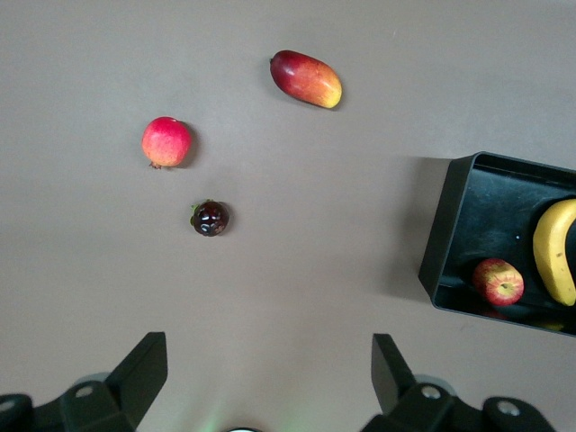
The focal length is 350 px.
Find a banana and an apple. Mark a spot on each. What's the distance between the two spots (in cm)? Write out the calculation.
Banana: pixel (556, 251), depth ≈ 56.0 cm
Apple: pixel (498, 283), depth ≈ 55.4 cm
Offset in the image plane ≈ 11.1 cm
Depth offset = 56.0 − 55.4 = 0.6 cm
Distance = √(offset in the image plane² + depth offset²) = √(11.1² + 0.6²) = 11.1 cm
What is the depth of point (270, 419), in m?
0.693
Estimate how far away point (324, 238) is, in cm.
62.4
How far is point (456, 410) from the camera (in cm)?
10.1
